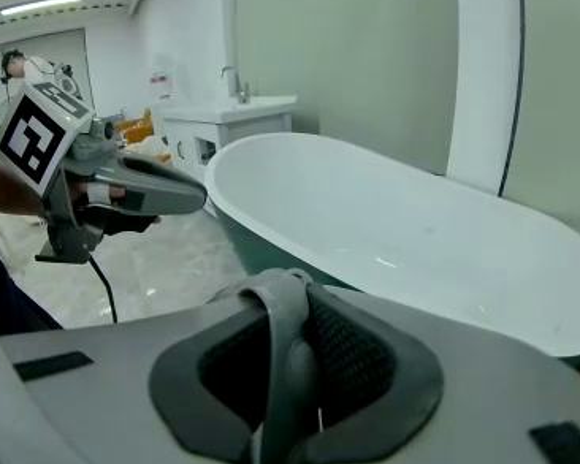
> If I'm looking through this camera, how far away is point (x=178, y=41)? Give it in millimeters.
1788 millimeters.
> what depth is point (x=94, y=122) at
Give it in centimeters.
Maybe 16.7 centimeters.
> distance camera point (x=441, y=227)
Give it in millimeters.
Somewhere near 799 millimeters.
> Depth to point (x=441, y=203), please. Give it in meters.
0.779 meters, roughly.
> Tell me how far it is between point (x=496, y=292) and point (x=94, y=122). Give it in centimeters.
Looks like 101.2 centimeters.
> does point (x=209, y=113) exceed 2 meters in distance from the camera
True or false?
false
